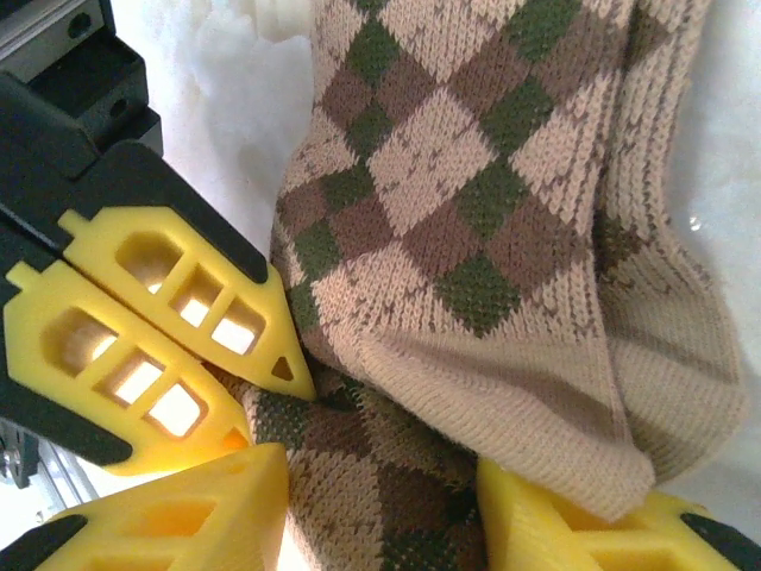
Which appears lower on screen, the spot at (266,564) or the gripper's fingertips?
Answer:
In the image, the spot at (266,564) appears lower than the gripper's fingertips.
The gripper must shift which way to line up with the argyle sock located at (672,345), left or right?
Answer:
From what I can see, right.
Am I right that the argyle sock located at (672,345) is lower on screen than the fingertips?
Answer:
No.
